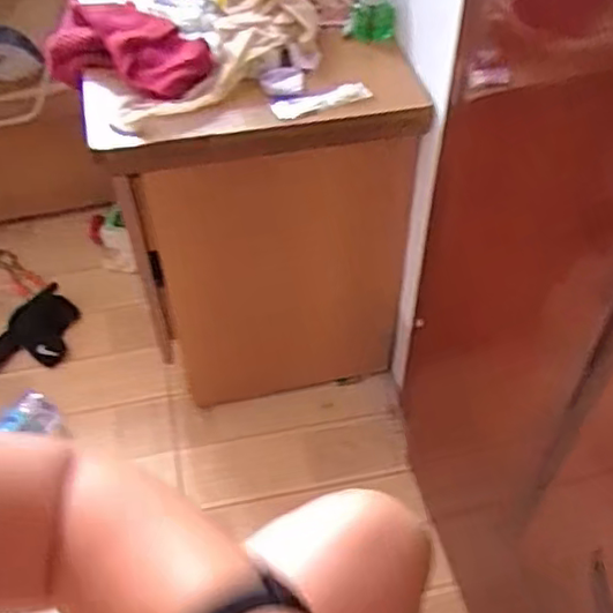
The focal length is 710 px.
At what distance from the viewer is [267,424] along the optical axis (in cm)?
103.4

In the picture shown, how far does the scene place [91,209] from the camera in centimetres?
136.7

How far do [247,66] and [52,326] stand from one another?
0.633 m

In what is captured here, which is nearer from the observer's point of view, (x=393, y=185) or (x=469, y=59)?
(x=469, y=59)

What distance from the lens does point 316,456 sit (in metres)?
1.000

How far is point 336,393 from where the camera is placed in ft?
3.505

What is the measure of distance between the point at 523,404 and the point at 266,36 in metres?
0.571

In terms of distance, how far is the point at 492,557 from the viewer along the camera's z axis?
0.915m

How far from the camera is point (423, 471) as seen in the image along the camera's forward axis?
0.985 meters

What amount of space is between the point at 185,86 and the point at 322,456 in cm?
52.0

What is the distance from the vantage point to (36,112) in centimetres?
121.2

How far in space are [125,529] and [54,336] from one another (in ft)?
3.165

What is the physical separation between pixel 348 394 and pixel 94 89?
21.18 inches

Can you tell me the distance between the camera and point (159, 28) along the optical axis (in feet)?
2.619

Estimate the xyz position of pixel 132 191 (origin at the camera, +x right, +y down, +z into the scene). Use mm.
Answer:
(-185, -119, 776)

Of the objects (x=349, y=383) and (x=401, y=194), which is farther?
(x=349, y=383)

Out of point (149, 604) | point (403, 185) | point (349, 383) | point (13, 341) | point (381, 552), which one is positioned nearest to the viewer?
point (149, 604)

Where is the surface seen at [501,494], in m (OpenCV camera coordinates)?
(0.270, 0.260, 0.947)

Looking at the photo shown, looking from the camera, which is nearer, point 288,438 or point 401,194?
point 401,194

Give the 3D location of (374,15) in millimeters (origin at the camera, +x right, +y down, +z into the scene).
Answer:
(74, -311, 816)

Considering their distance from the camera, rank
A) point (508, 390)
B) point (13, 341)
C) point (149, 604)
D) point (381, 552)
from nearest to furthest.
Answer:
point (149, 604), point (381, 552), point (508, 390), point (13, 341)

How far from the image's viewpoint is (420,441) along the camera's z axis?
0.999 metres

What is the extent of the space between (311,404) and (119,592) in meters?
0.800
